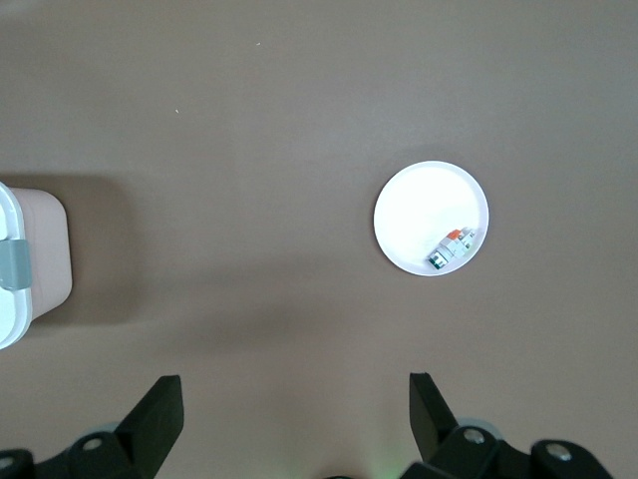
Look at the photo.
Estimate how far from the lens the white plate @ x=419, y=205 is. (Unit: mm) 626 millimetres
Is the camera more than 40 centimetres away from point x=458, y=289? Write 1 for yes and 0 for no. 1
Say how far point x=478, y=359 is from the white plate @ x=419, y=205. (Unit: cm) 28.9 centimetres
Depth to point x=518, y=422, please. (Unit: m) 0.678 metres
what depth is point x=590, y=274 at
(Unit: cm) 64.3 centimetres
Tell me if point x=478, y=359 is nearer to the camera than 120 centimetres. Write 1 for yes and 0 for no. 1
